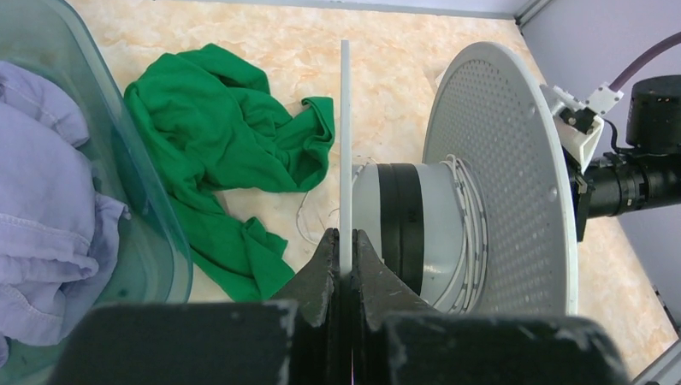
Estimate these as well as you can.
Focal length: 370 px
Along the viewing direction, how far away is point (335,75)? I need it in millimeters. It's roughly 546 mm from the lens.
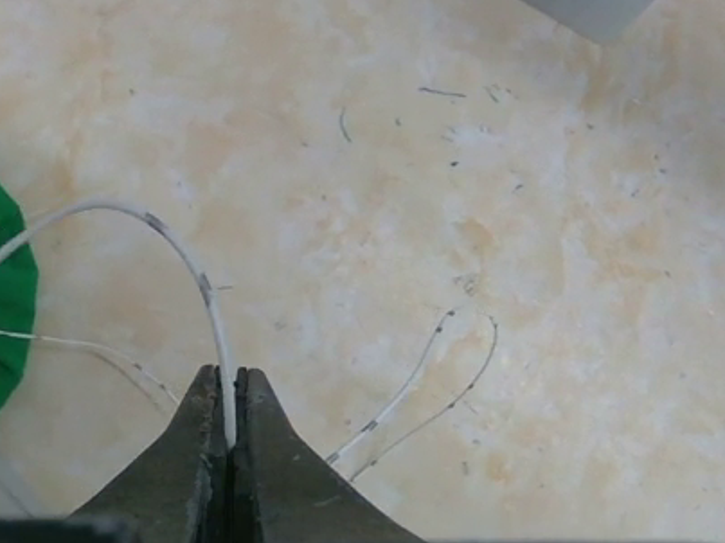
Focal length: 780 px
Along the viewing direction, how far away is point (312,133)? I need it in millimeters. It's roughly 394 mm from the lens.
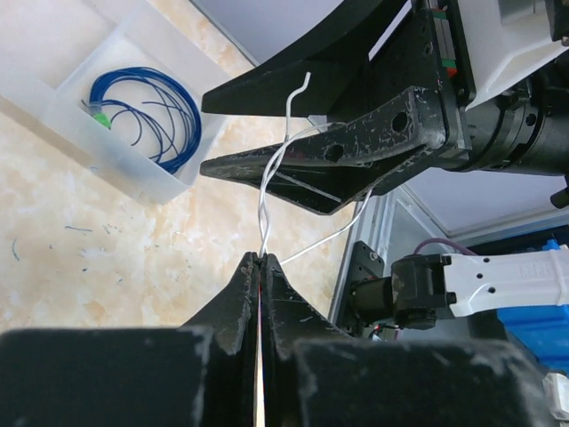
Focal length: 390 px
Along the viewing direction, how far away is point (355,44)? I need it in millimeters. It's roughly 185 mm from the lens.
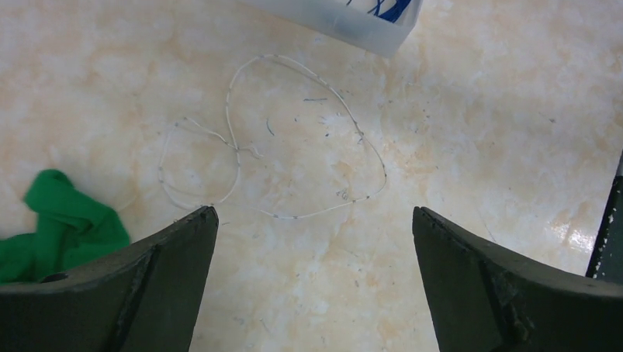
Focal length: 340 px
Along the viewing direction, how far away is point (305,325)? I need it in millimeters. It's roughly 319 mm from the lens.
